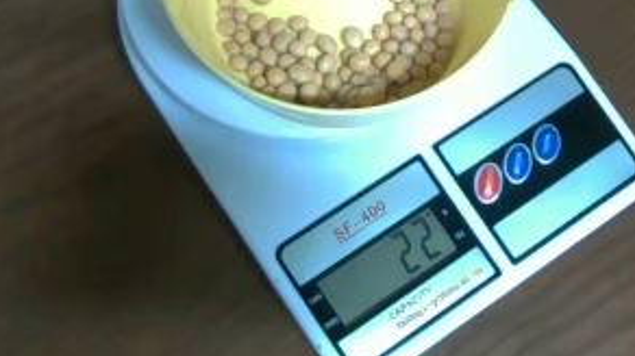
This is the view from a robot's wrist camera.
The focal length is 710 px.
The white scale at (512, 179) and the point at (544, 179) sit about 1.3 cm from each other.
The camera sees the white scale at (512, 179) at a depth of 27.3 cm.
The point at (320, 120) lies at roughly 23.2 cm from the camera.
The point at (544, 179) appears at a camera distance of 27.4 cm.
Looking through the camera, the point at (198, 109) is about 26.4 cm away.
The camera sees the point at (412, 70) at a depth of 26.2 cm.
